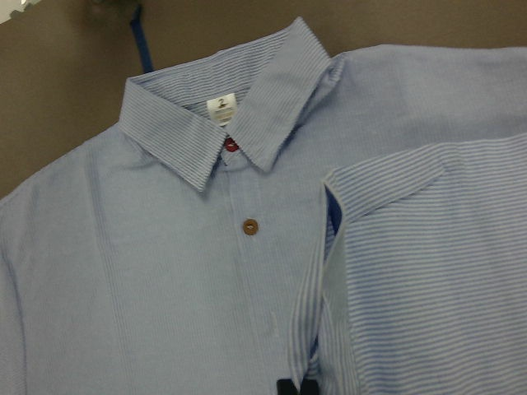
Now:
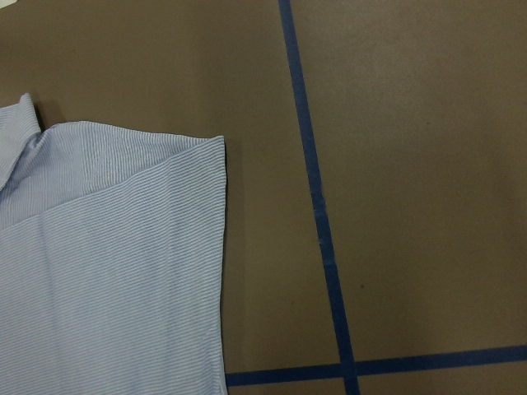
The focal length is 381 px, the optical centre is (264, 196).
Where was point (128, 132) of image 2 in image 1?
[453, 52]
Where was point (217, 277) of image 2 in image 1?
out of view
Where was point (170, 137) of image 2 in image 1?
[521, 51]
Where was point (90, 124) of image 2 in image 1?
[395, 48]
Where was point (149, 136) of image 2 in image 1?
[487, 53]
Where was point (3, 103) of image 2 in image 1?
[252, 36]
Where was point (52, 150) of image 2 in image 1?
[342, 85]
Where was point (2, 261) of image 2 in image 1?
[293, 227]
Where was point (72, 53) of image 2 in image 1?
out of view
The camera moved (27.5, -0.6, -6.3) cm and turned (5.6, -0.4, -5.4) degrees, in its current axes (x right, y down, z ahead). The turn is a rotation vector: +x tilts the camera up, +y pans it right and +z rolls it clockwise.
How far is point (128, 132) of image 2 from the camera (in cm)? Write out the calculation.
Same point in image 1: (453, 52)
Lens distortion: small
With the camera's turn undone = (453, 52) rotated by (-5.6, 0.4, 5.4) degrees = (461, 111)
Parallax in x = 461 - 128 = 333 px
Pixels from centre = 461 - 264 = 197 px
Depth = (focal length * move right - pixels from centre * move ahead) / parallax = (381 * 27.5 - 197 * (-6.3)) / 333 = (10477.5 - (-1241.1)) / 333 = 11718.6 / 333 = 35.2 cm
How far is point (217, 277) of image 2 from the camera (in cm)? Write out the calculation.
Same point in image 1: out of view, so can't triangulate
Depth ~ 30.4 cm
